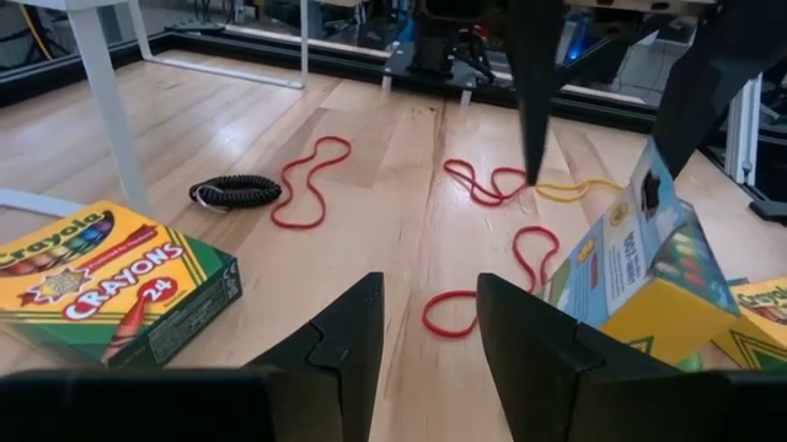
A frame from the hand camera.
Which way should the end effector shift to line up with the crayon box at column 753, row 341, left or right?
To center on the crayon box at column 753, row 341, the arm must translate right.
For the tool to point directly at the crayon box at column 753, row 341, does it move up or down in the camera picture?
To point straight at the crayon box at column 753, row 341, the robot's hand shifts in its camera picture down.
camera to the crayon box at column 753, row 341 distance pls
The range from the camera to the crayon box at column 753, row 341 is 215 millimeters.
